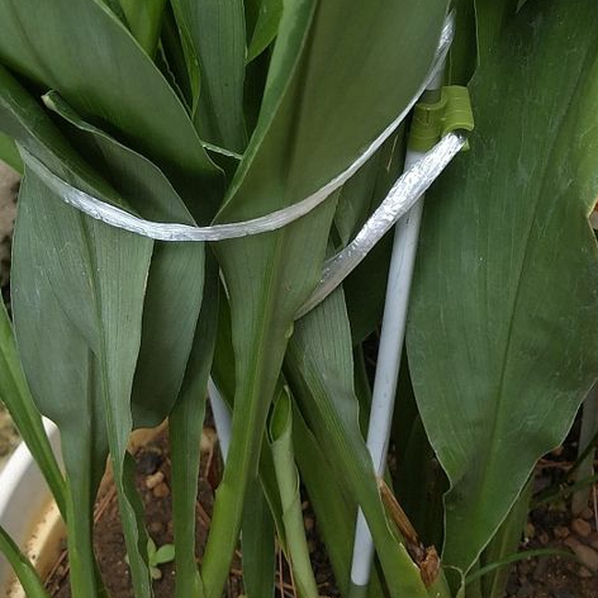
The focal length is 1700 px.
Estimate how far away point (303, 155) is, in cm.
65.8
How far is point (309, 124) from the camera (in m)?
0.639
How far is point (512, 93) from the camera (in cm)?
78.9
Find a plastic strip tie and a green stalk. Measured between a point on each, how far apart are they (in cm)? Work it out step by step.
Plastic strip tie: at (232, 228), depth ≈ 69.2 cm
Green stalk: at (312, 597), depth ≈ 87.5 cm
Offset in the image plane ≈ 20.1 cm
Depth offset = 87.5 - 69.2 = 18.3 cm
Distance = sqrt(offset in the image plane^2 + depth offset^2) = sqrt(20.1^2 + 18.3^2) = 27.2 cm
